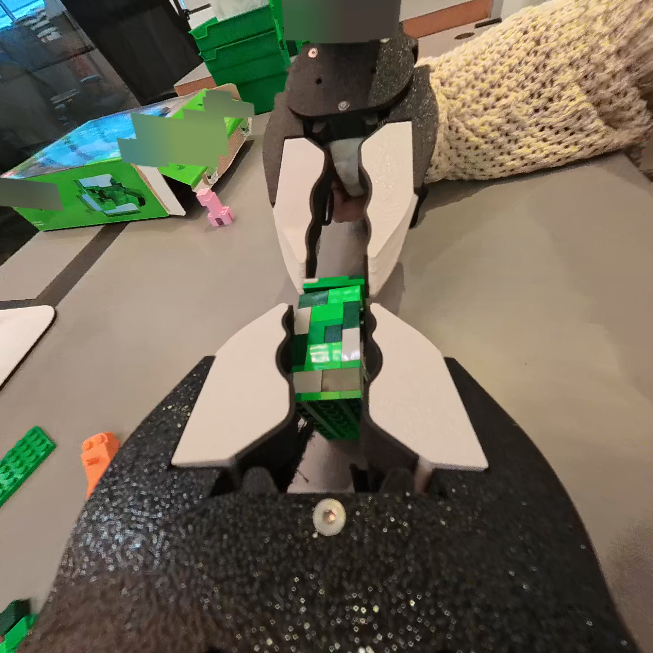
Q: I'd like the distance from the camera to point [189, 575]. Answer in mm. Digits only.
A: 43
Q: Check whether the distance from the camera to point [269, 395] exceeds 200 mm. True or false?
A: False.
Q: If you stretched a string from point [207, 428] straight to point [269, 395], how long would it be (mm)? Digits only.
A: 18
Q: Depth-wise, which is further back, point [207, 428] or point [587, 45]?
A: point [587, 45]
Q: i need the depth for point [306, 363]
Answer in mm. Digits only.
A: 117
